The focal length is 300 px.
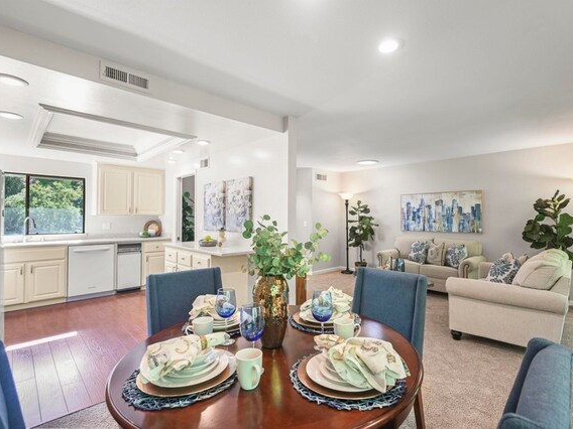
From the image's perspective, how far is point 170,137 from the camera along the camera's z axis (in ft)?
13.1

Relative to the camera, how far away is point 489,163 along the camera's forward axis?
5.17m

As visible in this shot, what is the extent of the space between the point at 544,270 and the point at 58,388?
14.0 feet

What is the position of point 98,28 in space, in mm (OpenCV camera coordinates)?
(-1133, -1123, 1866)

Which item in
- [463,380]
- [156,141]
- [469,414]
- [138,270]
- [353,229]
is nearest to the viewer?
[469,414]

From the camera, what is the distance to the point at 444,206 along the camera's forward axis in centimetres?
570

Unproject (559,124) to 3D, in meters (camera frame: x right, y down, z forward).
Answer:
(3.30, -1.09, 3.56)

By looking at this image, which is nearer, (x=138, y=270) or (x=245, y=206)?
(x=245, y=206)

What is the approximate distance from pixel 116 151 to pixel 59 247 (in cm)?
166

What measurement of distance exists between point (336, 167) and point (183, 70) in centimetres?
495

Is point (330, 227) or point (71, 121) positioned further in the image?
point (330, 227)

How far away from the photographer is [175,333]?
1408 millimetres

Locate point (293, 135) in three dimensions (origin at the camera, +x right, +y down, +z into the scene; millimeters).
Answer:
(79, -899, 3443)

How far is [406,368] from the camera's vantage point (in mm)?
1065

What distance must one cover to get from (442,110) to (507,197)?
9.36 ft

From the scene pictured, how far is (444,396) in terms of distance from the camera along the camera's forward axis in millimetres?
2174

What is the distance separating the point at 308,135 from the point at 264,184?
109cm

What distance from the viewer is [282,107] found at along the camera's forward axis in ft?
10.2

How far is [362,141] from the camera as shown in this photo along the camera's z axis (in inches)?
178

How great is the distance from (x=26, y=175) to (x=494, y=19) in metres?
6.34

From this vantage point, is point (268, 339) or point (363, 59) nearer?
point (268, 339)

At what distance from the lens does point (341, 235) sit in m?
7.46

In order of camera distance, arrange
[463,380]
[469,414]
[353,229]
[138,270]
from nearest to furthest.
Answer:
1. [469,414]
2. [463,380]
3. [138,270]
4. [353,229]
